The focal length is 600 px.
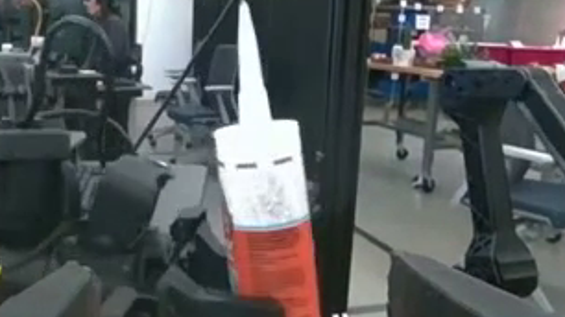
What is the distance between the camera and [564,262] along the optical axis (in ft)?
11.620

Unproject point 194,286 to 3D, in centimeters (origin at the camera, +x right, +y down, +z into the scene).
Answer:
(-5.1, 7.4, 34.2)

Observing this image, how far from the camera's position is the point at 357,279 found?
306.6cm

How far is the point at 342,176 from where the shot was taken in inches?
26.98

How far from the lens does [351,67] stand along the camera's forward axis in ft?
2.177

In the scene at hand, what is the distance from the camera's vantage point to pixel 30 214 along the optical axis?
0.358m

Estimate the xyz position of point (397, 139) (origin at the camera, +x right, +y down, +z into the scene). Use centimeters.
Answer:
(106.0, -18.1, 592.4)

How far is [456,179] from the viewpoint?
4.845 m

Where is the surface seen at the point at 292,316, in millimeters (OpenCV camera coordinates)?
(5, 91, 348)

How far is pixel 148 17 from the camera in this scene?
17.908ft

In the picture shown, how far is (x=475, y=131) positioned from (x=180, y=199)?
501 mm

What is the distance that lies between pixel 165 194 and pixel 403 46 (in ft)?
16.085

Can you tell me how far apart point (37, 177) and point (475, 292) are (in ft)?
1.060

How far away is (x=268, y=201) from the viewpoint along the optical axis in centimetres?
33.7

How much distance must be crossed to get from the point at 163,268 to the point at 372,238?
337.1cm

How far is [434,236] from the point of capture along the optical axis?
3.742 m

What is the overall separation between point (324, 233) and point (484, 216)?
0.781ft
